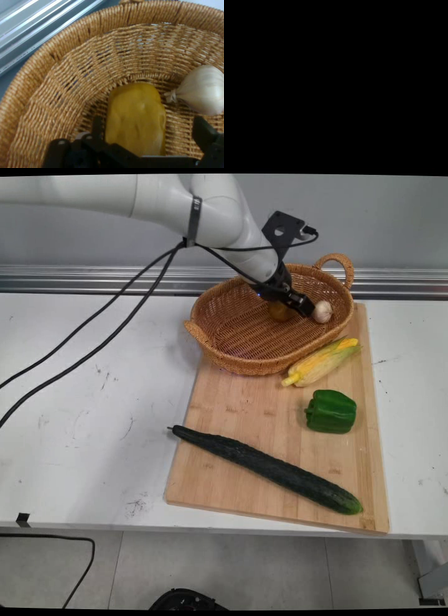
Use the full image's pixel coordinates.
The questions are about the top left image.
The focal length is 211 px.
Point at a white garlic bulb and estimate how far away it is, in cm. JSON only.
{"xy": [203, 89], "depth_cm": 19.4}
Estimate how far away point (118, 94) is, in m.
0.190
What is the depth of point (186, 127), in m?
0.221
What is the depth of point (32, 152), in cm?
18.5
